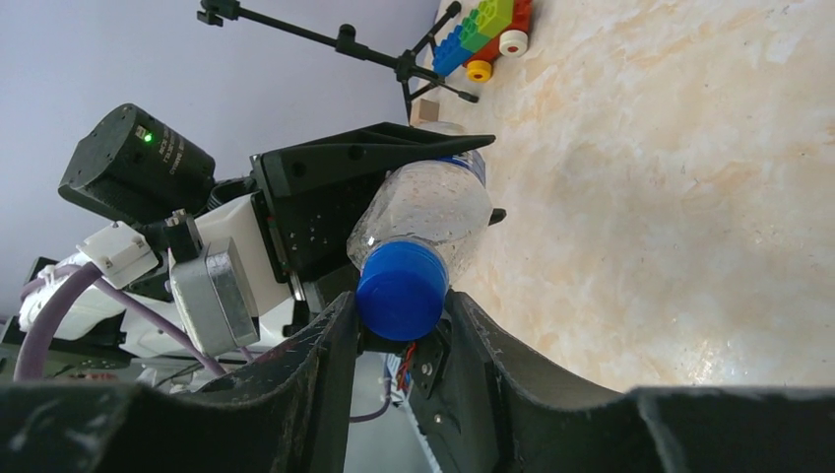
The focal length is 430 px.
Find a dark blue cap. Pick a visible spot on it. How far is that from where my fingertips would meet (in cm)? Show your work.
Where the fingertips would meet: pixel (406, 298), depth ~ 14.9 cm
Dark blue cap: pixel (402, 288), depth ~ 13.9 cm
Ahead = object depth - fingertip depth = 13.9 - 14.9 = -1.0 cm
Right of the fingertips ~ -0.1 cm
Down from the fingertips ~ -0.5 cm
Distance = sqrt(ahead**2 + right**2 + down**2) = sqrt((-1.0)**2 + (-0.1)**2 + (-0.5)**2) = 1.1 cm
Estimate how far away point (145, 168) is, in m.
0.23
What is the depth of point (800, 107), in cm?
20.1
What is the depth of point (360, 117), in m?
0.74
